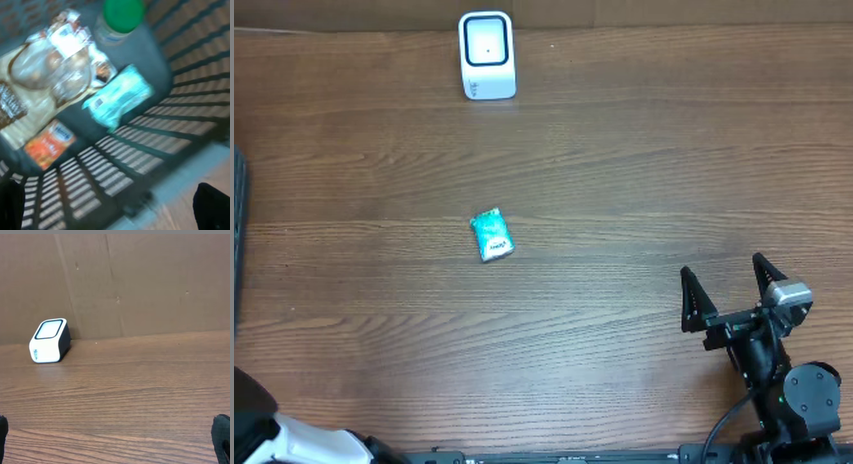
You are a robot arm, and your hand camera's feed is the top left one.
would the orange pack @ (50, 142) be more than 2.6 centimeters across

Yes

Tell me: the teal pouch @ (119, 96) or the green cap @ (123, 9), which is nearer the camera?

Should be the green cap.

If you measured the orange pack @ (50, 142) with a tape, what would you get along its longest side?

It's 7.1 centimeters long.

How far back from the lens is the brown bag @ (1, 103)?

Depth: 35.6 centimeters.

